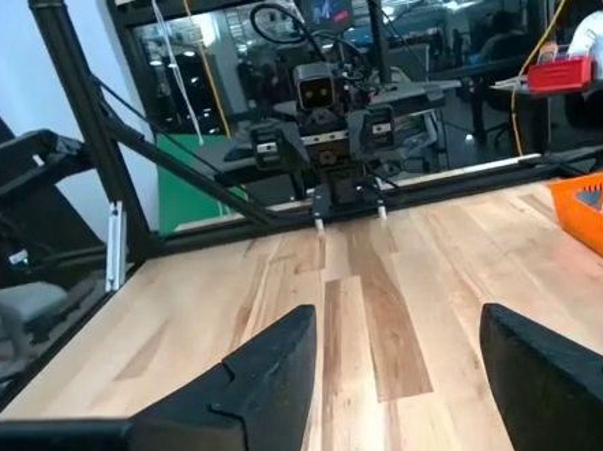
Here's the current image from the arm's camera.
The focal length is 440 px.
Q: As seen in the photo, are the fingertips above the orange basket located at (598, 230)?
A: No.
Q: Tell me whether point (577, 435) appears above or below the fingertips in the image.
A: Point (577, 435) appears below the fingertips in the image.
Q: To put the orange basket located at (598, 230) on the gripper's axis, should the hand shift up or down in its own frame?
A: Move down.
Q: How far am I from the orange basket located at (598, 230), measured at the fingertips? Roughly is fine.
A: Close to 433 mm.
